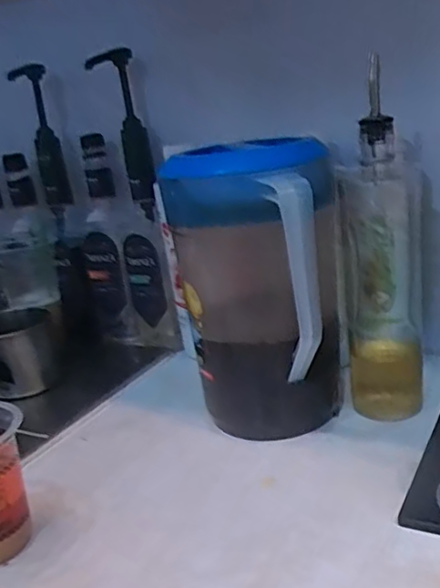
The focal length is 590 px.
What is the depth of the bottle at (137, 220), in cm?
74.1
